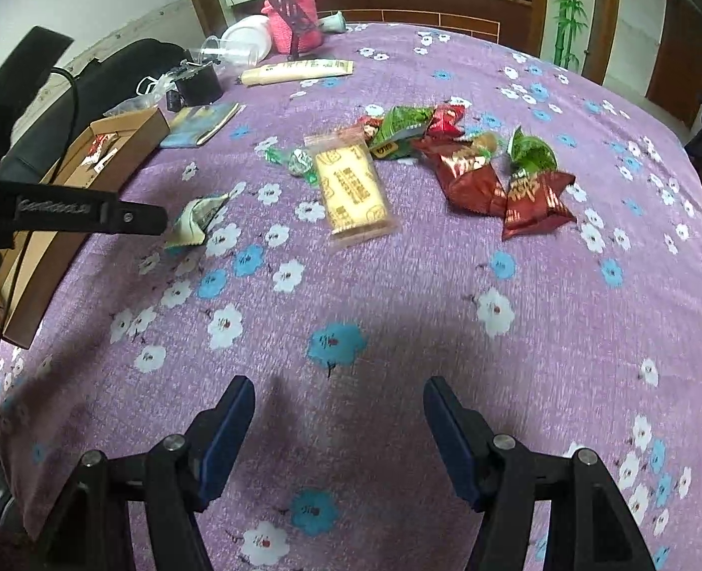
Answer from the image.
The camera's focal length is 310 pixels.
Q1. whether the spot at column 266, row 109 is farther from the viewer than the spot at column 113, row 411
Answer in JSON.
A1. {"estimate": true}

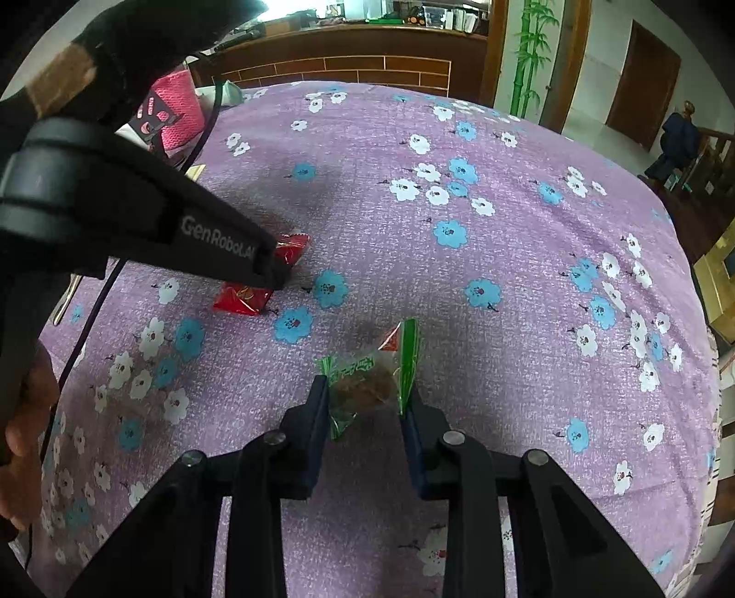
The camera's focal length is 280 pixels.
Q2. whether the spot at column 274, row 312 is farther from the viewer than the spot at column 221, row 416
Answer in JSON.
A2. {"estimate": true}

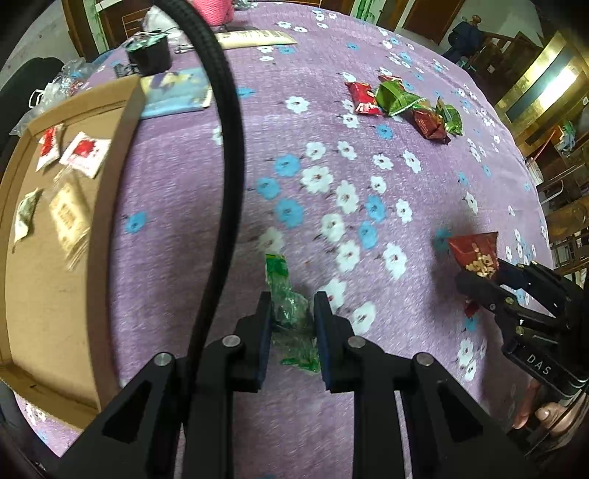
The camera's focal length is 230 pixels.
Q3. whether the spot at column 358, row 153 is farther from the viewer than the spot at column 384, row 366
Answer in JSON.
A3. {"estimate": true}

